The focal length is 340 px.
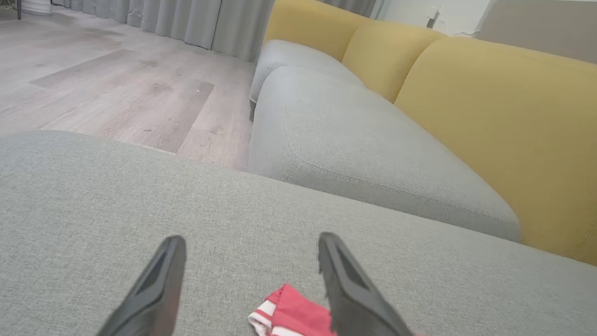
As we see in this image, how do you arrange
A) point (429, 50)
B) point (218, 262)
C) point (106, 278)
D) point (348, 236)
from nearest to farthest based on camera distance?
point (106, 278) → point (218, 262) → point (348, 236) → point (429, 50)

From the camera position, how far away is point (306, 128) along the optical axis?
31.45 inches

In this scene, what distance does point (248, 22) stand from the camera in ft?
11.737

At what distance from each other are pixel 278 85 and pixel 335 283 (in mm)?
1231

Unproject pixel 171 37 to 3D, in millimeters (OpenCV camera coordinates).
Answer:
(-1291, -1327, 3519)

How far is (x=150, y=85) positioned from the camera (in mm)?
1878

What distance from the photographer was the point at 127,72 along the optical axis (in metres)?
1.976

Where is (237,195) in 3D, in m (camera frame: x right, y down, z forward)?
(-0.068, 0.031, 0.374)

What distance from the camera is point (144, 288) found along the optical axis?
0.077m

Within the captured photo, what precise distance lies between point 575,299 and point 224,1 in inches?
145.68

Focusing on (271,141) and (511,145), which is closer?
(271,141)

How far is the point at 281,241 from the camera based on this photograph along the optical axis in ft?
1.032

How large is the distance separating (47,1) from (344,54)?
94.99 inches

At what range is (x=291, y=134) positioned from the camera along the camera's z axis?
0.770 metres

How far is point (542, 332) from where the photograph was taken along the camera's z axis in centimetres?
32.0

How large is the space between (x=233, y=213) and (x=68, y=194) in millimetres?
153

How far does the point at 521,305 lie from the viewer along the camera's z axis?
1.145 feet

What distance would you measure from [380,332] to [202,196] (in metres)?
0.303

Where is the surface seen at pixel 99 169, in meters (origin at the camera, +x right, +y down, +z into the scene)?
(-0.208, 0.000, 0.336)

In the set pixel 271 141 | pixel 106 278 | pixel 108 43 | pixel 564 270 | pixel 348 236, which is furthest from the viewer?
pixel 108 43

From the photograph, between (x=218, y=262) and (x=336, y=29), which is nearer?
(x=218, y=262)

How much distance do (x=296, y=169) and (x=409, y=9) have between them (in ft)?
8.185

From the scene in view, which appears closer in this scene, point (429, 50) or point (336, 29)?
point (429, 50)
